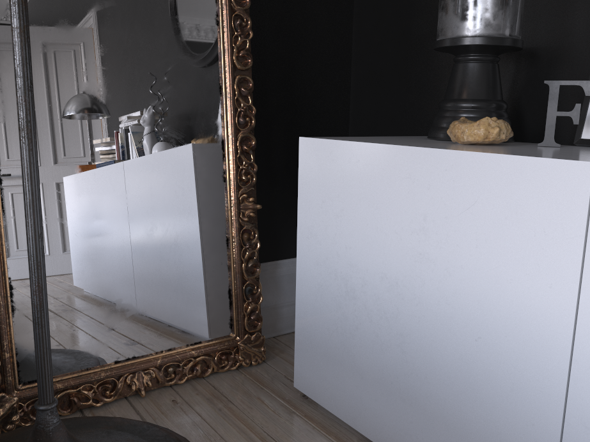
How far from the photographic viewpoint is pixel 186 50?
1940mm

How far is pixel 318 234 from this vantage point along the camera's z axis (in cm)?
172

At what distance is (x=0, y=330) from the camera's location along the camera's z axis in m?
1.66

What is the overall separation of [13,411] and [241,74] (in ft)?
4.35

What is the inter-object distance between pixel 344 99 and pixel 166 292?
45.9 inches

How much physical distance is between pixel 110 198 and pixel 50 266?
0.28m

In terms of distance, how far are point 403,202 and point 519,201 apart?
0.33 meters

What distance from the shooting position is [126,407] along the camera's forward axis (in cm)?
186

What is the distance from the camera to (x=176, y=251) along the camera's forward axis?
6.49ft

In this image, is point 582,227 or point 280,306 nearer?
point 582,227

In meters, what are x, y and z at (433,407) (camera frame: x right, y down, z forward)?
(0.34, 0.46, 1.40)

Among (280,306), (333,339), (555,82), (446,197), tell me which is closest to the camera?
(446,197)

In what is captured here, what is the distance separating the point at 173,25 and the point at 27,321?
1056mm

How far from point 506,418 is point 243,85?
141 cm

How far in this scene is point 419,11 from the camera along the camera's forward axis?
216 centimetres

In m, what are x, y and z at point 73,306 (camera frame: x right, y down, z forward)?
(-0.70, 0.27, 1.80)

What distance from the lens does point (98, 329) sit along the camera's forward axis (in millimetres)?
1847

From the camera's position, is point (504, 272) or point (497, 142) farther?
point (497, 142)

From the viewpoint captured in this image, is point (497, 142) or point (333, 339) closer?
point (497, 142)

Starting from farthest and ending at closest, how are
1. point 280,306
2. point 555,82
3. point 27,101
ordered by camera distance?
1. point 280,306
2. point 555,82
3. point 27,101

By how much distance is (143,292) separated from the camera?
192 centimetres

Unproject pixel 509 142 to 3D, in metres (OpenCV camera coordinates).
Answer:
(0.65, -0.24, 1.72)

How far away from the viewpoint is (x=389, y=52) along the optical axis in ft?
7.57
